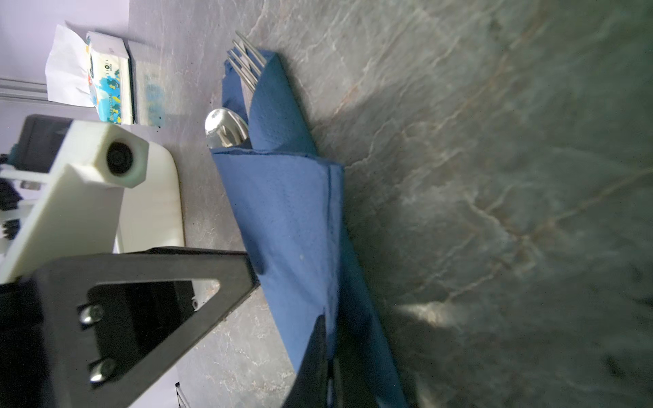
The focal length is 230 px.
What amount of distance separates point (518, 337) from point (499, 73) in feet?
0.210

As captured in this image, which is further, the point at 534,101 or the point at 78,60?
the point at 78,60

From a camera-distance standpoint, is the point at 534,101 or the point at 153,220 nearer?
the point at 534,101

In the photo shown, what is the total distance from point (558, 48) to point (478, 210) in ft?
0.123

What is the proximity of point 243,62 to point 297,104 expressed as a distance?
0.055m

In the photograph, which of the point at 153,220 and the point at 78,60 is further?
the point at 78,60

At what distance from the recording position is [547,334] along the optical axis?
0.056m

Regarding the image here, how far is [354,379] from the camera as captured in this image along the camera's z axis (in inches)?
2.49

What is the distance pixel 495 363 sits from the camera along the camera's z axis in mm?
65

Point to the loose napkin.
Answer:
(293, 218)

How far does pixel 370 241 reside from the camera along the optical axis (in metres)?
0.091

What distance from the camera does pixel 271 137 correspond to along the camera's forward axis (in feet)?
0.358

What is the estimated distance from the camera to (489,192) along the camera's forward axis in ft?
0.200

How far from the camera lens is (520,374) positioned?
0.061 meters

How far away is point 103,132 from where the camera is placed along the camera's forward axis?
4.92 inches

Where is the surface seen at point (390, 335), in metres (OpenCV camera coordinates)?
(0.024, 0.051, 0.089)

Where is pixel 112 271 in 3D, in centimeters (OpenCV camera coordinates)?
(-9.2, 3.0, 9.7)

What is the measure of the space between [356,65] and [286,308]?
11.7cm
